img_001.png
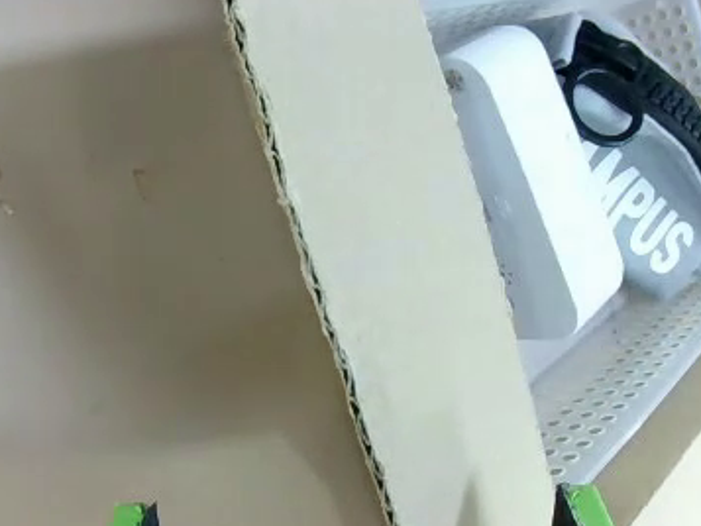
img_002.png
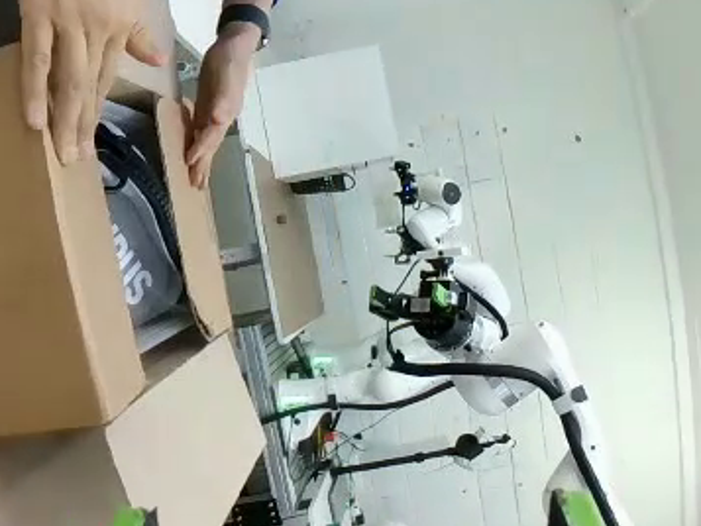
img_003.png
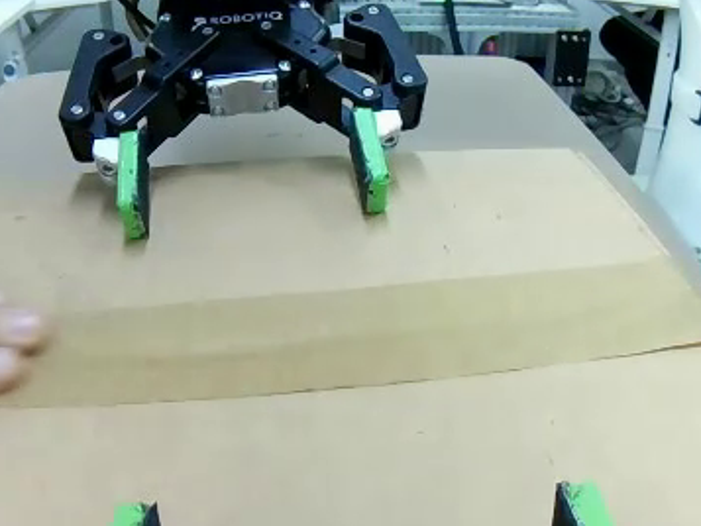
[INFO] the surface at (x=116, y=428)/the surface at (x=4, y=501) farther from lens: the surface at (x=116, y=428)
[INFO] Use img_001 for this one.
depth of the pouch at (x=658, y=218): 40.4 centimetres
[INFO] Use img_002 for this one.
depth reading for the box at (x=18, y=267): 41.2 centimetres
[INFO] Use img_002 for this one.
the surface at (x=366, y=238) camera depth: 318.9 centimetres
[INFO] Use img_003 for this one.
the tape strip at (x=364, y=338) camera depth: 21.9 centimetres
